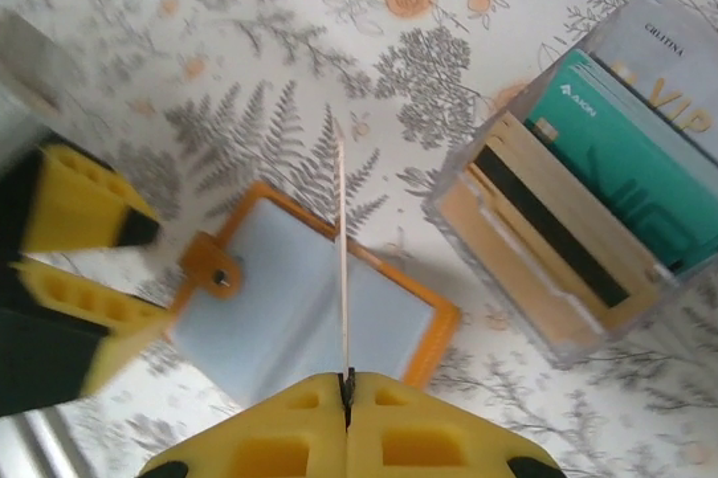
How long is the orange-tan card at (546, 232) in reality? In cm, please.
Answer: That's around 9.4 centimeters.
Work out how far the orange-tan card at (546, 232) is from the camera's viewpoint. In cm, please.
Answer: The depth is 22.1 centimeters.
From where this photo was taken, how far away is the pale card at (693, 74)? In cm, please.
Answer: Estimated at 19.7 centimeters.
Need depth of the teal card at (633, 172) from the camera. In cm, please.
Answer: Close to 20.5 centimeters.
